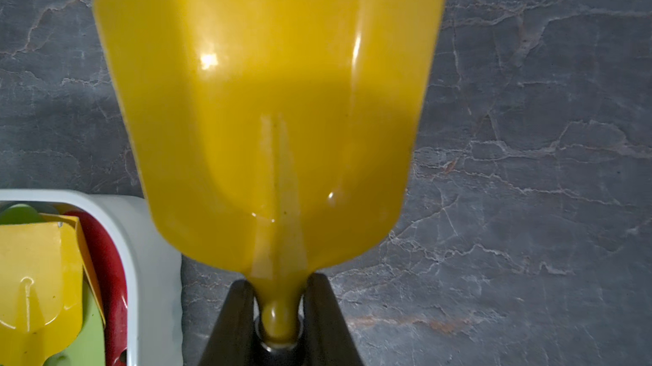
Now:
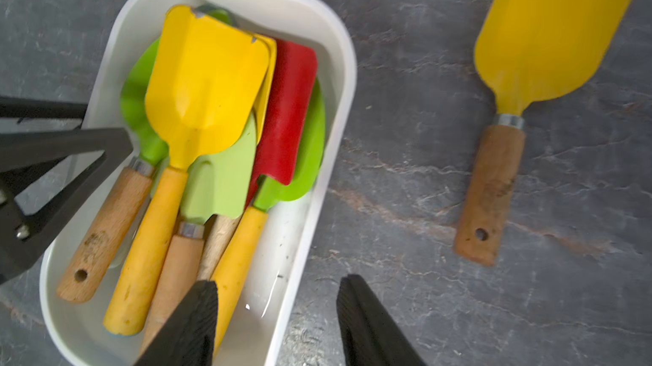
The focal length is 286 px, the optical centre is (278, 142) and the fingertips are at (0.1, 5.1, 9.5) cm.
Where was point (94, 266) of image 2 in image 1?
out of view
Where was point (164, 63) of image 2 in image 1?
out of view
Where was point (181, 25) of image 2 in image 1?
out of view
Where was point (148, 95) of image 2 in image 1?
out of view
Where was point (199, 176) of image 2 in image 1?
out of view
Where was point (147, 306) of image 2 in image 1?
out of view
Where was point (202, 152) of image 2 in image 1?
[49, 353]
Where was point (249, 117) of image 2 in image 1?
[86, 298]
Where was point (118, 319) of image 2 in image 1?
out of view
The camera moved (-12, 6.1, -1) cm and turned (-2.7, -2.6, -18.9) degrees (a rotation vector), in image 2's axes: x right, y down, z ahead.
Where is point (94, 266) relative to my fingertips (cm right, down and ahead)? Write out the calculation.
Match in image 1: out of view, so can't triangulate
Depth ~ 17.9 cm
Right of the camera ~ -11.5 cm
Down from the camera ~ 7.3 cm
From the fingertips = (right, down, depth) - fingertips = (-11.5, 7.3, 17.9) - (0.1, 5.1, 9.5) = (-11.6, 2.2, 8.4) cm
Would the fingertips close on that exact spot? no
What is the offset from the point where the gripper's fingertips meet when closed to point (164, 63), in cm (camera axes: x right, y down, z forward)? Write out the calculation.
Match in image 1: out of view, so can't triangulate
Depth ~ 19.1 cm
Right of the camera ~ -7.6 cm
Down from the camera ~ -4.9 cm
From the fingertips = (right, down, depth) - fingertips = (-7.6, -4.9, 19.1) - (0.1, 5.1, 9.5) = (-7.7, -10.0, 9.6) cm
Would the fingertips close on that exact spot? no
